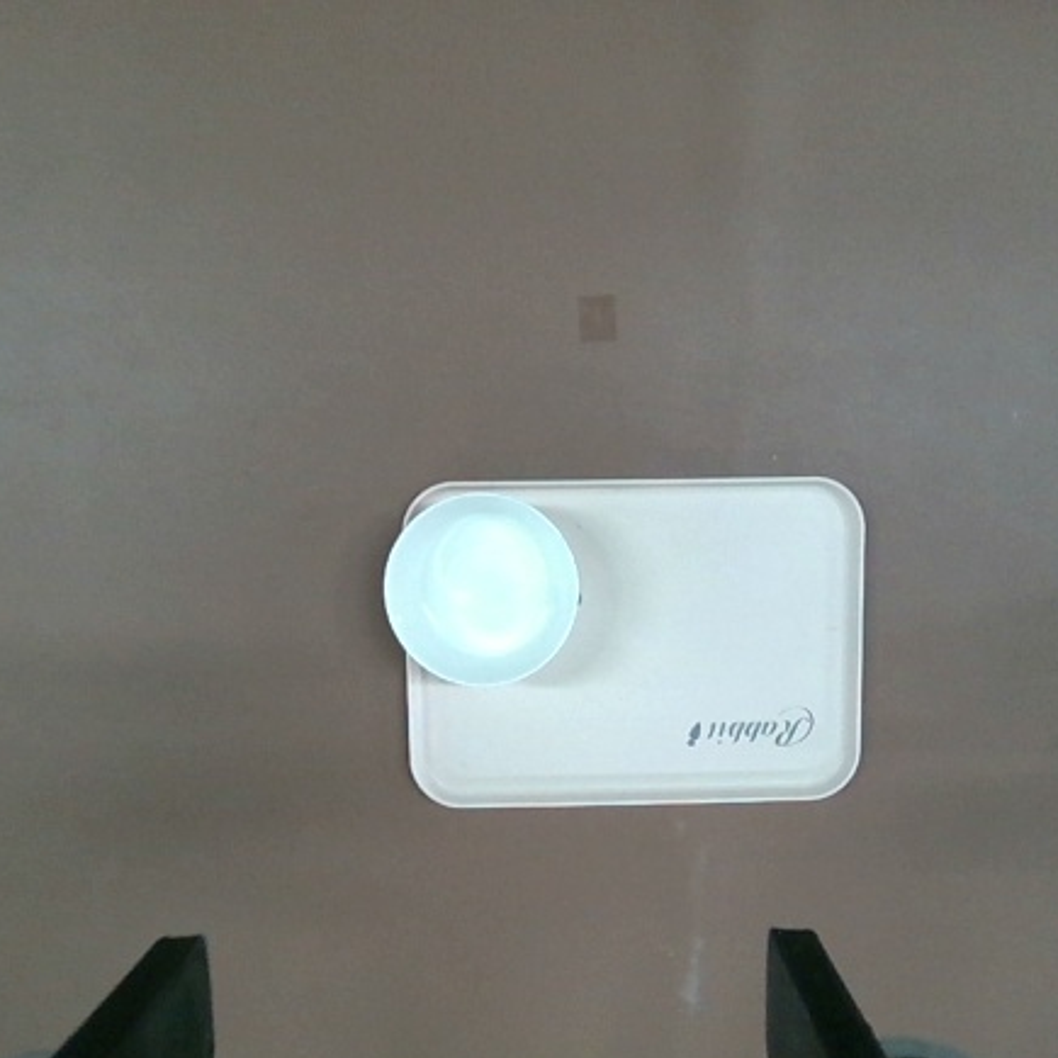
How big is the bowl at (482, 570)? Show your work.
Real size ≈ 11.9 cm
Edges: (385, 589), (577, 589)
Size in pixels = 577 - 385 = 192 px
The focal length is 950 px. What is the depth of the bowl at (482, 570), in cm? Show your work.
Distance from the camera = focal length · real size / size in pixels = 950 · 11.9 / 192 = 58.9 cm
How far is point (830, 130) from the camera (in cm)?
60.5
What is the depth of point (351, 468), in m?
0.622
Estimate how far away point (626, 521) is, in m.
0.628
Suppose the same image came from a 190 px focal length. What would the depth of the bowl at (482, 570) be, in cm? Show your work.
Distance from the camera = focal length · real size / size in pixels = 190 · 11.9 / 192 = 11.8 cm
